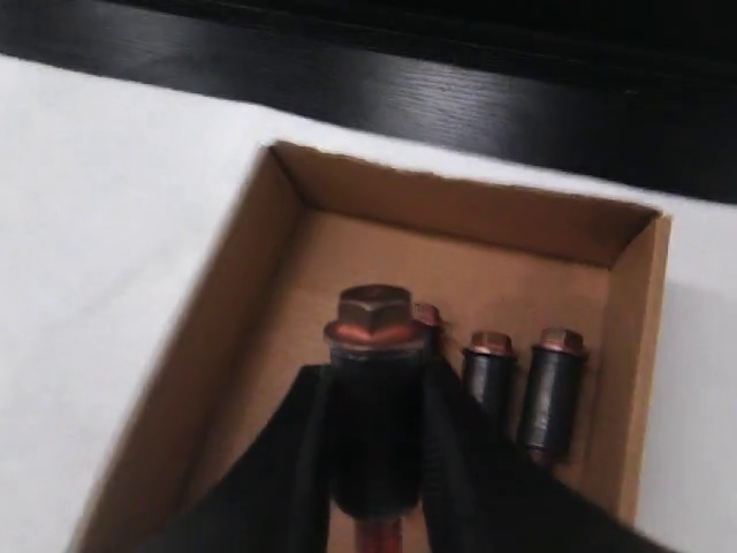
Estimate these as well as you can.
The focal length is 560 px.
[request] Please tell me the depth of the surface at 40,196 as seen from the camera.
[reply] Roughly 12 inches.
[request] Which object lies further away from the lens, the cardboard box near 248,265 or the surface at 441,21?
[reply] Looks like the surface at 441,21.
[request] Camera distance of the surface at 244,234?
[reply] The surface at 244,234 sits about 9 inches away.
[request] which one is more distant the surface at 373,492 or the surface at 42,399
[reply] The surface at 42,399, by depth.
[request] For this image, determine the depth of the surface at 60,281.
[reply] Maybe 11 inches.
